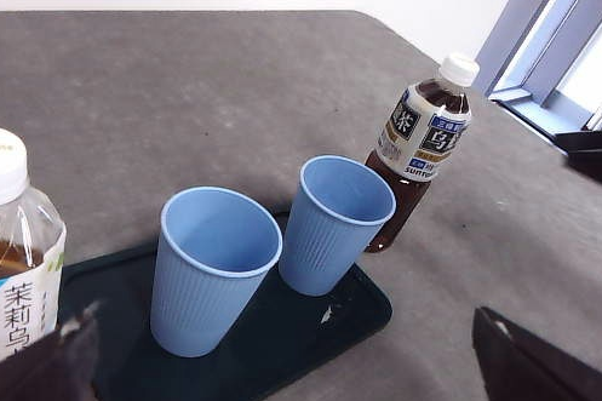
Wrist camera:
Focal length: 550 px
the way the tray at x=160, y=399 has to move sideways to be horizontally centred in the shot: right.
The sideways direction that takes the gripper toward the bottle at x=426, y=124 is right.
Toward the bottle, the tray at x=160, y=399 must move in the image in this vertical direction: up.
